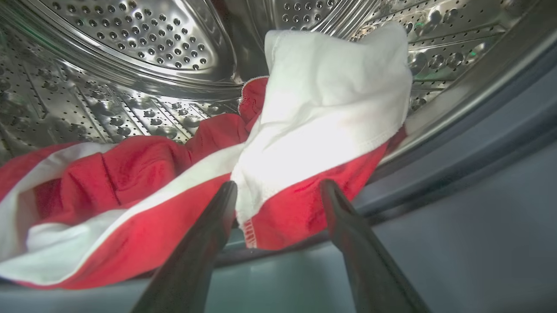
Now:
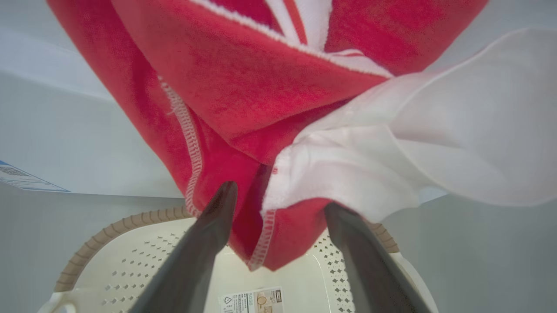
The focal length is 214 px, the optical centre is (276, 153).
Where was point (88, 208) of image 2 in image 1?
out of view
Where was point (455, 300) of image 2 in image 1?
out of view
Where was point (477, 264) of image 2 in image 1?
out of view
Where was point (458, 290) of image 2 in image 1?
out of view
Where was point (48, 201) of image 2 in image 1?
out of view
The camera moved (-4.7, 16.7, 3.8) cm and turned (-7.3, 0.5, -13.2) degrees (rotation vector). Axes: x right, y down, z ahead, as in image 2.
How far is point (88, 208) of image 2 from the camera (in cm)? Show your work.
Same point in image 1: out of view, so can't triangulate
Estimated depth ≈ 31.5 cm
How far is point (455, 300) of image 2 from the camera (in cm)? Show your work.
Same point in image 1: out of view, so can't triangulate
Estimated depth ≈ 35.2 cm
